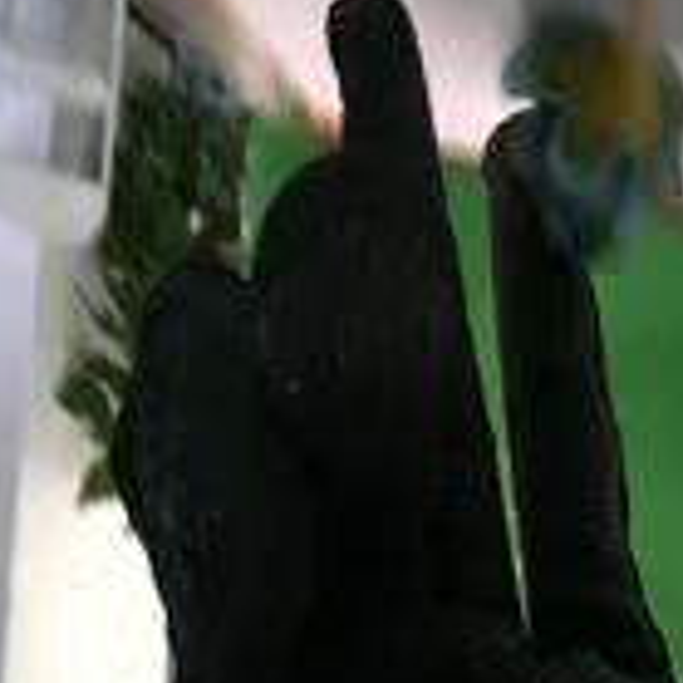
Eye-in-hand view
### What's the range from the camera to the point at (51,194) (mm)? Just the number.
2558

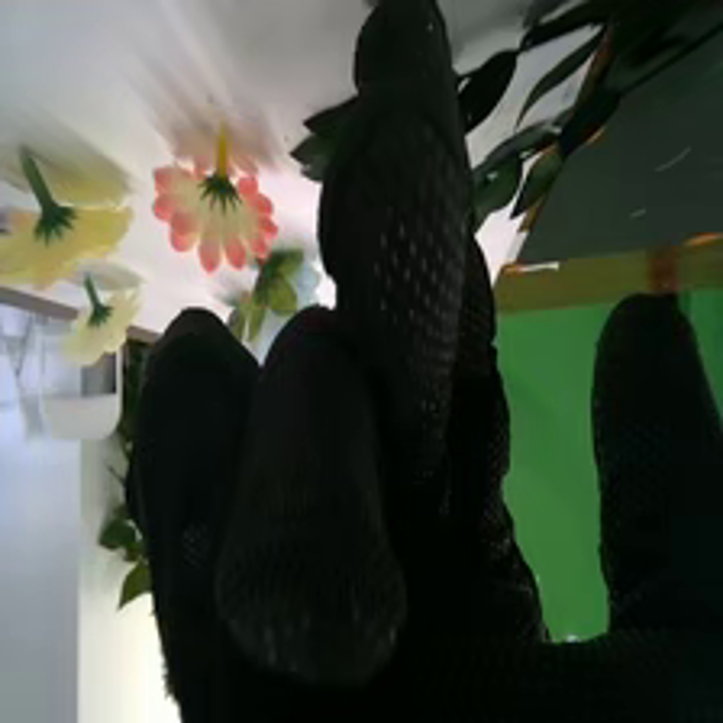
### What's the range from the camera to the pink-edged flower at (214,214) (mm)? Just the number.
117

